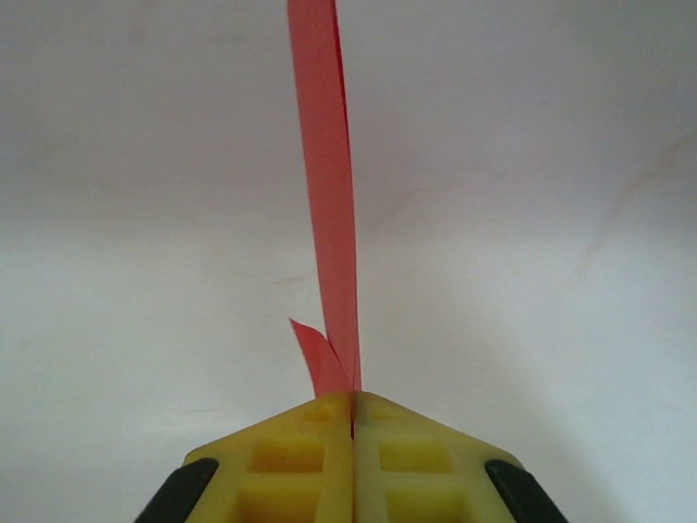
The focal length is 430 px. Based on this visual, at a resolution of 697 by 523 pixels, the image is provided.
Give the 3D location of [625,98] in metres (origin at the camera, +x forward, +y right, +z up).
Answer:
(0.223, 0.147, 0.086)

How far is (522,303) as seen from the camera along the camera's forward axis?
23.2cm

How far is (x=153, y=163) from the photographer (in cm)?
22.8

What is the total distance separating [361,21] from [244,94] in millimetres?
72

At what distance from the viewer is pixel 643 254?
22.9 cm

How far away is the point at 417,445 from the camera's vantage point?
72mm

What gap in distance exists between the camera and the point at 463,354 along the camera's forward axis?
23.4 cm

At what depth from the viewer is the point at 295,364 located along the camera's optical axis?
0.773 ft

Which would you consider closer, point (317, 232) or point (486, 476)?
point (486, 476)

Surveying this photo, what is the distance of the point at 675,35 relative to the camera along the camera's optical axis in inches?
8.67

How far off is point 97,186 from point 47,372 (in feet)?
0.354

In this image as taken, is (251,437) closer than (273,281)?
Yes

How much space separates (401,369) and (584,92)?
0.177 metres

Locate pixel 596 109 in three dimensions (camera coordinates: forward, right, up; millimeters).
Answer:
(224, 132, 80)

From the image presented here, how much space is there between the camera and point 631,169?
226mm

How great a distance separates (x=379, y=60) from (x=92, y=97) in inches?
6.07

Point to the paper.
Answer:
(333,218)
